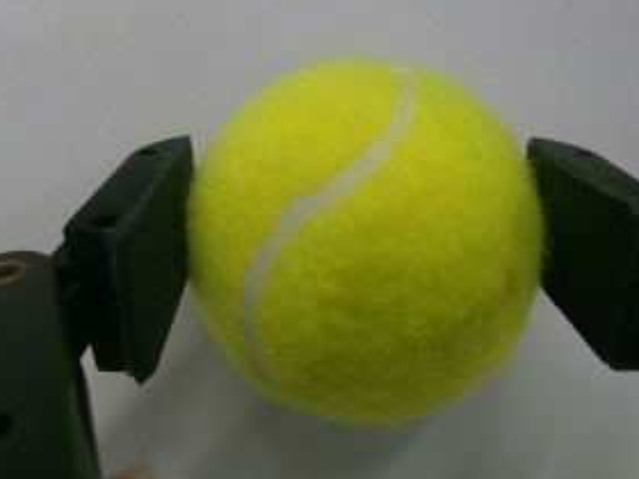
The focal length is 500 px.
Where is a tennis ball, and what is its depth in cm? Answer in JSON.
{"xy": [364, 213], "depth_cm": 7.5}
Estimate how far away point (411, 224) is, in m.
0.075
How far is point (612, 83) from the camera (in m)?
0.163
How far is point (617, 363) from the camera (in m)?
0.084
